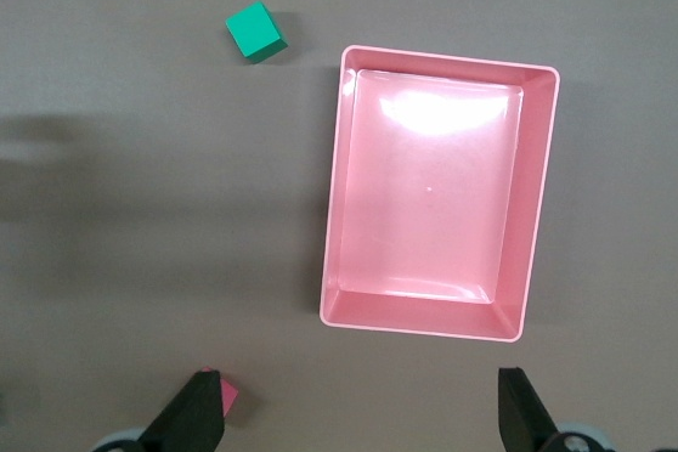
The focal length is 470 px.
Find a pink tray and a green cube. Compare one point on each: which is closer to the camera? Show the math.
Pink tray: pixel (444, 136), depth ~ 62.7 cm
Green cube: pixel (258, 35), depth ~ 56.0 cm
Comparison: 56.0 < 62.7
Answer: green cube
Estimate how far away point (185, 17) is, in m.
0.601
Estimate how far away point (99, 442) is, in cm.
69.1
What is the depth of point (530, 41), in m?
0.611
